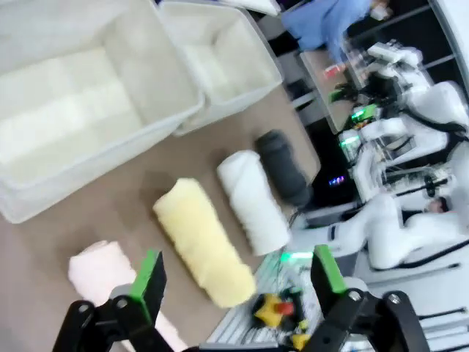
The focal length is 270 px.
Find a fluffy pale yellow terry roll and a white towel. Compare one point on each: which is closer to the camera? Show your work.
Fluffy pale yellow terry roll: at (186, 213), depth ~ 37.4 cm
White towel: at (242, 174), depth ~ 49.9 cm
Depths: 37.4 < 49.9
Closer: fluffy pale yellow terry roll
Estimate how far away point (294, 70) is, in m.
2.490
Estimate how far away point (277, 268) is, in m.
0.833
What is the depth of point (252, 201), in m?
0.504
